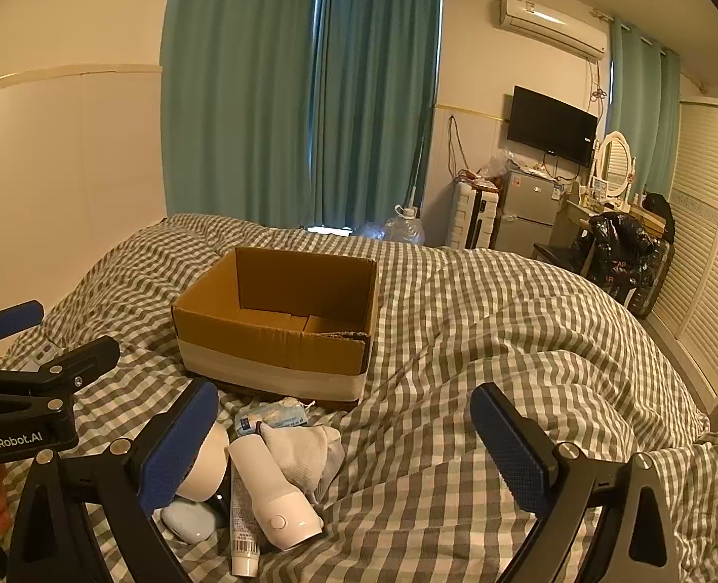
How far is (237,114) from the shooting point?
1.267m

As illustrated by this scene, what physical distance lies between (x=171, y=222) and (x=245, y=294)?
524 millimetres

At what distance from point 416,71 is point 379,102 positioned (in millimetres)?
397

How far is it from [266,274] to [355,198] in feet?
7.035

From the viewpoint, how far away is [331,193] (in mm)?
2496

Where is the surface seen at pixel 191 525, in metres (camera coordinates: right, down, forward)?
(-0.138, 0.197, 0.178)

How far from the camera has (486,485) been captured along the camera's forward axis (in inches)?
6.75

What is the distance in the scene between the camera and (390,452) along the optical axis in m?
0.255

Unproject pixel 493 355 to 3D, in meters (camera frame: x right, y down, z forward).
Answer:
(0.157, 0.074, 0.335)

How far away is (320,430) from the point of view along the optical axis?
27.3 cm

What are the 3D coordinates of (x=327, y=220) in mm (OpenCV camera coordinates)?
(-263, -607, 2614)

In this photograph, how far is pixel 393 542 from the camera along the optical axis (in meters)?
0.141

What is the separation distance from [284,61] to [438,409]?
80.53 inches

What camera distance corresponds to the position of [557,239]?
189.2cm

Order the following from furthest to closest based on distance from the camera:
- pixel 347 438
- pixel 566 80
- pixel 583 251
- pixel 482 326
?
pixel 566 80
pixel 583 251
pixel 482 326
pixel 347 438

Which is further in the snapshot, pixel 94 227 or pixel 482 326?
pixel 94 227

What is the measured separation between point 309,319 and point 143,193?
0.764m

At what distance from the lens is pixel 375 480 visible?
0.232 meters

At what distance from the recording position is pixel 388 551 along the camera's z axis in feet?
0.443

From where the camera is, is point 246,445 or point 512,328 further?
point 512,328

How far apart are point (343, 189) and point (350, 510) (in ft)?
8.171

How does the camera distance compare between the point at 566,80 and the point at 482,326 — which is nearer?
the point at 482,326

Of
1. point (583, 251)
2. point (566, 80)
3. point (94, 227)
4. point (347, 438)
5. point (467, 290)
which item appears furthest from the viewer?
point (566, 80)
